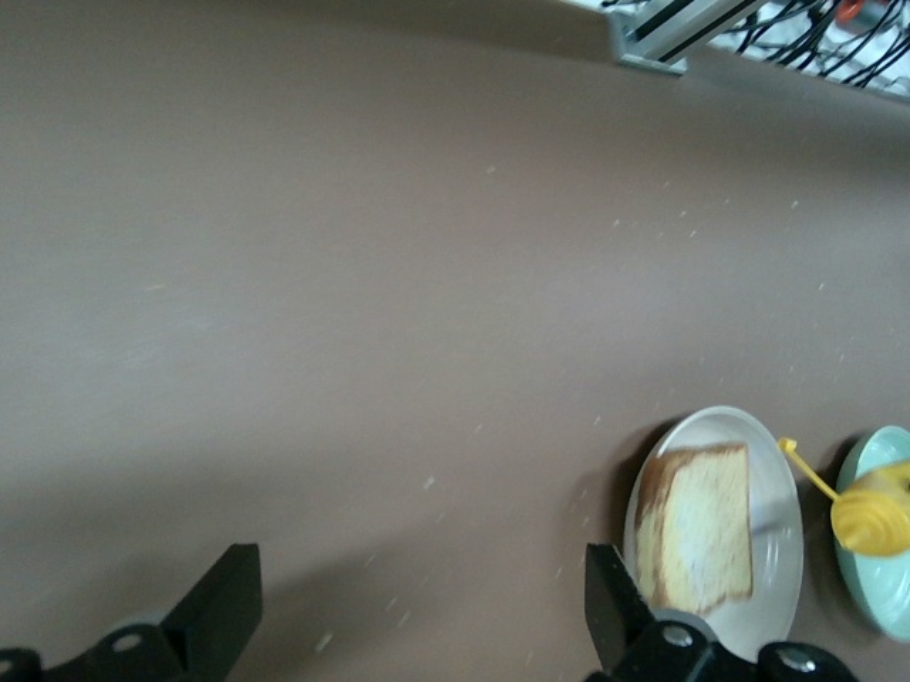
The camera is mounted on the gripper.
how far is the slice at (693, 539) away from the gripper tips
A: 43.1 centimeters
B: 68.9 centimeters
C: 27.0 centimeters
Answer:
C: 27.0 centimeters
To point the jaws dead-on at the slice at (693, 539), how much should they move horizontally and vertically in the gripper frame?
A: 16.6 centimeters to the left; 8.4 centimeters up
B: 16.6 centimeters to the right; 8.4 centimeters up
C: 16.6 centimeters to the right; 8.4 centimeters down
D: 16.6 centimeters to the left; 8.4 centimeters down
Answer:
C: 16.6 centimeters to the right; 8.4 centimeters down
